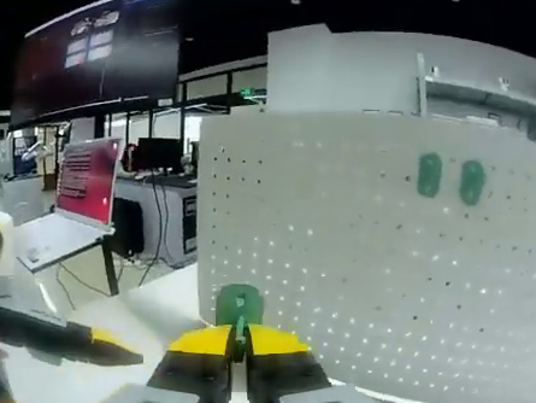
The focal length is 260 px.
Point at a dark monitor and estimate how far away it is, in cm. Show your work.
Pixel: (154, 153)
Endpoints: (157, 169), (158, 137)
Apparent size = sqrt((158 - 157)**2 + (169 - 137)**2) = 32 px
True size ~ 38.0 cm
Distance = focal length * true size / apparent size = 260 * 38.0 / 32 = 308.8 cm
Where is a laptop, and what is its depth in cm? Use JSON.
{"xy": [53, 238], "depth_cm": 54.3}
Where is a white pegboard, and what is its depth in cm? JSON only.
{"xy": [439, 301], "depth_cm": 20.4}
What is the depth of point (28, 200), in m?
3.083
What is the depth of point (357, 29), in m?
2.097
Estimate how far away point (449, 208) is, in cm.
19.2
